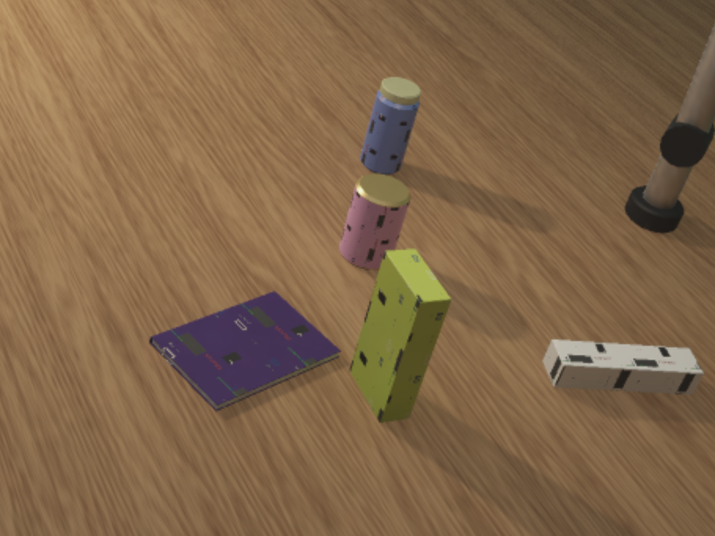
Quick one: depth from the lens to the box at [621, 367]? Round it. 1.4 metres or so.
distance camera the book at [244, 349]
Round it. Depth: 1.3 metres.
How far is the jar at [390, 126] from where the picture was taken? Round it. 1.6 metres, roughly.
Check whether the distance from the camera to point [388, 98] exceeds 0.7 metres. Yes
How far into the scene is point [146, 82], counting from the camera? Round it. Roughly 1.8 metres from the viewpoint.
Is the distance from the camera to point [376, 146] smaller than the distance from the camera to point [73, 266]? No
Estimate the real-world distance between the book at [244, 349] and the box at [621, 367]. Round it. It's about 0.5 metres.
